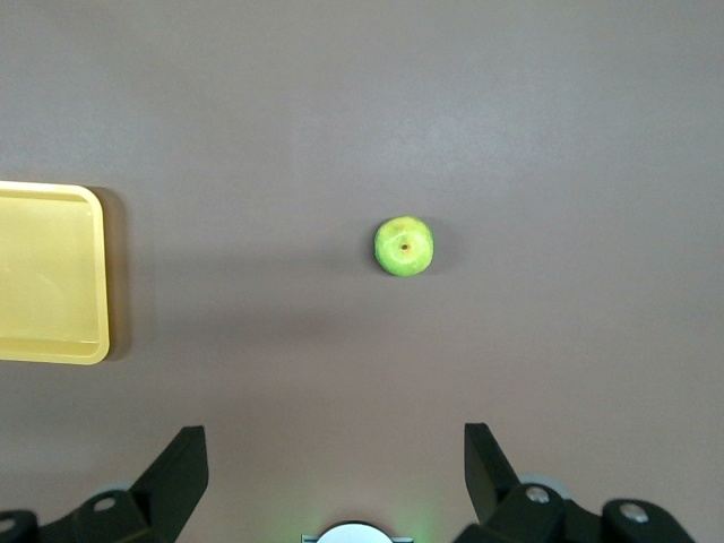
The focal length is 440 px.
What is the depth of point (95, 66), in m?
0.597
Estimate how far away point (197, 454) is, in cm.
14.1
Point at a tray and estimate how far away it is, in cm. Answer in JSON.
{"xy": [53, 299], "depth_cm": 66.0}
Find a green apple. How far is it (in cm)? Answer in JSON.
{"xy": [403, 240], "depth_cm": 56.4}
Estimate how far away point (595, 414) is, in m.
0.668
